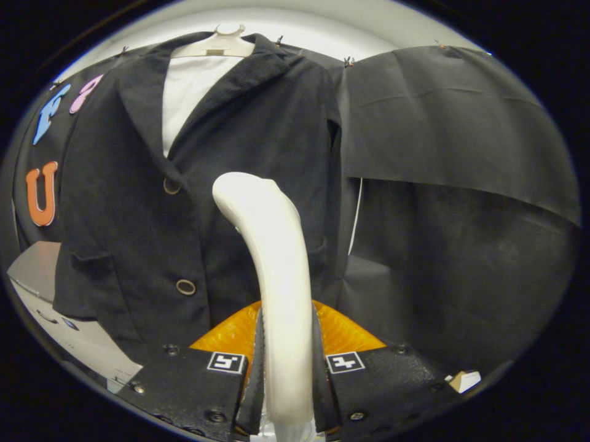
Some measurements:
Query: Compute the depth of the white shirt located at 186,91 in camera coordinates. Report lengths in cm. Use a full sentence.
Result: Looking through the camera, the white shirt located at 186,91 is about 15.4 cm away.
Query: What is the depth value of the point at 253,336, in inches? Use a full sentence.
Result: The point at 253,336 has a depth from the camera of 3.5 in.
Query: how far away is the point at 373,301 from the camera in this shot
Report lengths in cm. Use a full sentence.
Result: Looking through the camera, the point at 373,301 is about 76.5 cm away.
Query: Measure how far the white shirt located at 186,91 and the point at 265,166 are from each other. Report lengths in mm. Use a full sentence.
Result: The actual distance between the white shirt located at 186,91 and the point at 265,166 is close to 152 mm.
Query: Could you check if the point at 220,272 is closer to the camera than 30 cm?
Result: yes
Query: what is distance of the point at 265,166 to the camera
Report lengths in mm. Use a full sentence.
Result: In this image, the depth of the point at 265,166 is roughly 205 mm.
